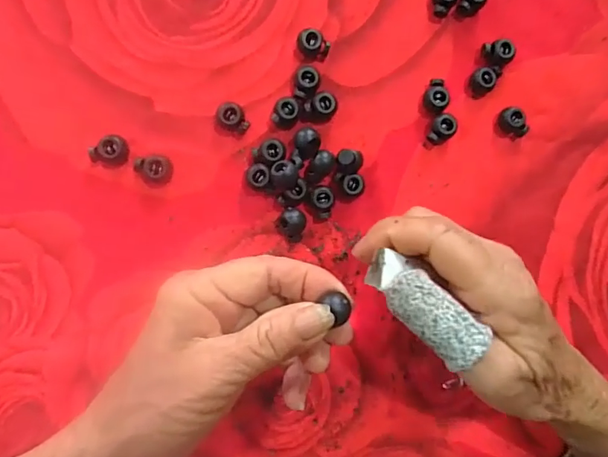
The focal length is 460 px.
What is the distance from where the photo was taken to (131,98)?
26.3cm

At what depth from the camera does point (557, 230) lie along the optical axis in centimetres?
28.2

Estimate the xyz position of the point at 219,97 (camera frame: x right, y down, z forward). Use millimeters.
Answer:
(-49, -76, 268)

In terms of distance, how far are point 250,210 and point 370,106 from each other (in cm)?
9.5

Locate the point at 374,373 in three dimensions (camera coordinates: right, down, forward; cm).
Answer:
(4.2, 8.4, 27.2)

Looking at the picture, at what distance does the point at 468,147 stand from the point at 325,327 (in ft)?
0.497

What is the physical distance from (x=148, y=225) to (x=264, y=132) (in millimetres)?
84

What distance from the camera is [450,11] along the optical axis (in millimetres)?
269

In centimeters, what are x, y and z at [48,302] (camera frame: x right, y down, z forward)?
(-13.9, 4.0, 26.4)

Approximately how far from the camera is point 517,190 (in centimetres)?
28.1

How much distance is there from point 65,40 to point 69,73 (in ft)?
0.058

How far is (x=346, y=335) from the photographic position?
0.216m

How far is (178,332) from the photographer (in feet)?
0.673

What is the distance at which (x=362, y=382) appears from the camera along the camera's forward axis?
0.895 ft

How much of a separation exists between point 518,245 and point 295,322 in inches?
6.32

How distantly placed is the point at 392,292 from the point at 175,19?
196 millimetres

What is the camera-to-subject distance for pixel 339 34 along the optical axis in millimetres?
271

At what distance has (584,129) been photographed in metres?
0.282
